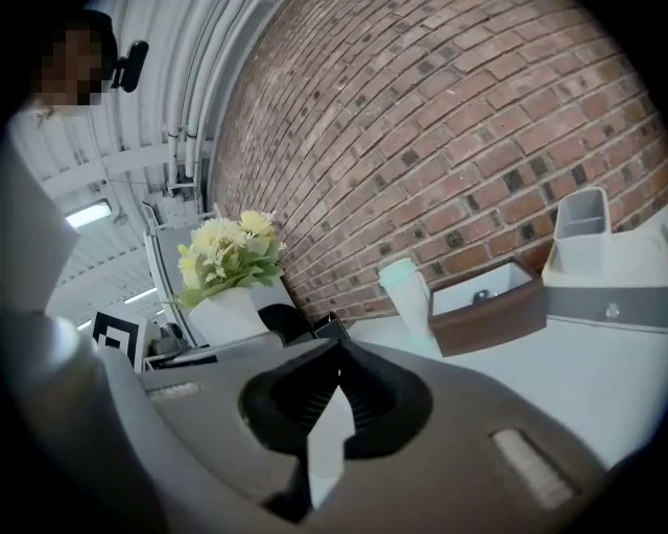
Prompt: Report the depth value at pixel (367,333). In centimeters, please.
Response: 52 centimeters

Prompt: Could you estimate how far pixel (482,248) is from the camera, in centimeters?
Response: 31 centimeters

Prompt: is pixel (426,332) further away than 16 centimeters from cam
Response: yep

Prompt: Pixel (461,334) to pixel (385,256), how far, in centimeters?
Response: 32 centimeters

